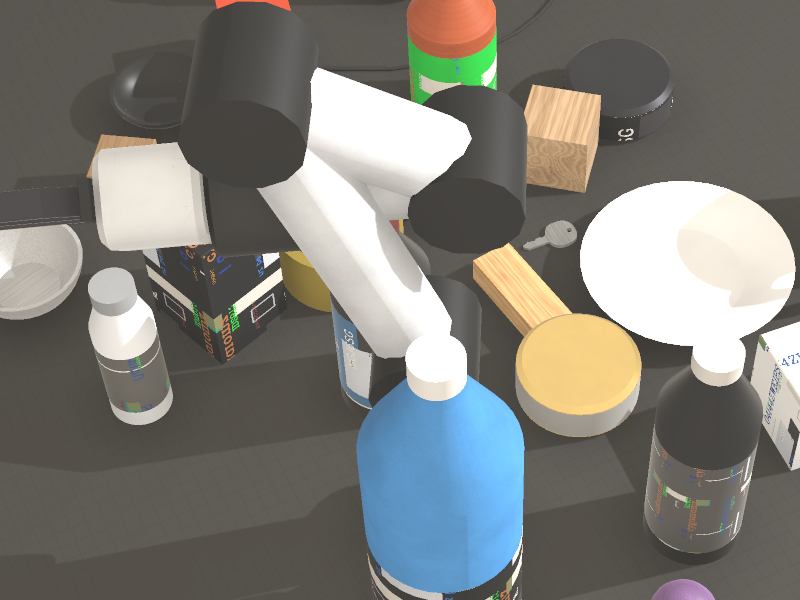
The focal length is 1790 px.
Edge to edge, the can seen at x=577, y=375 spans 0.3 feet.
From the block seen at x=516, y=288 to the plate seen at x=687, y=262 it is 0.4 feet.
